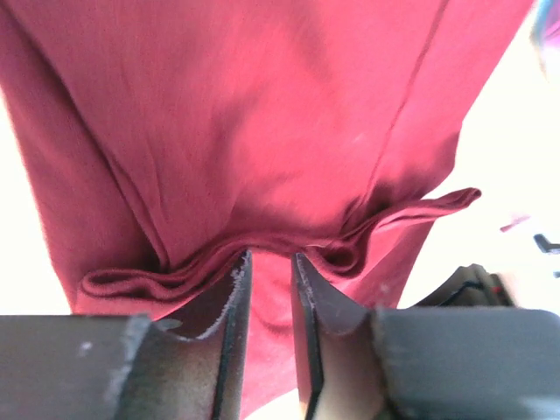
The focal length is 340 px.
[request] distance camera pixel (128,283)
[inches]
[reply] The camera is separated from pixel (128,283) by 4.7 inches.
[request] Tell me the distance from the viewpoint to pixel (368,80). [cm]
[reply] Measured from the camera, pixel (368,80) is 14.8 centimeters away.
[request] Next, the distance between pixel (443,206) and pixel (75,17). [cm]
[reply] Going straight from pixel (443,206) to pixel (75,17) covers 21.0 centimeters.
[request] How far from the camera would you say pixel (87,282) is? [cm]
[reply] The z-distance from the camera to pixel (87,282) is 11.4 centimeters.
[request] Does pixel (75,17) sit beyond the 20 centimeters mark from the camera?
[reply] No.
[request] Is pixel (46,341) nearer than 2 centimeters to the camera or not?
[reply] No.
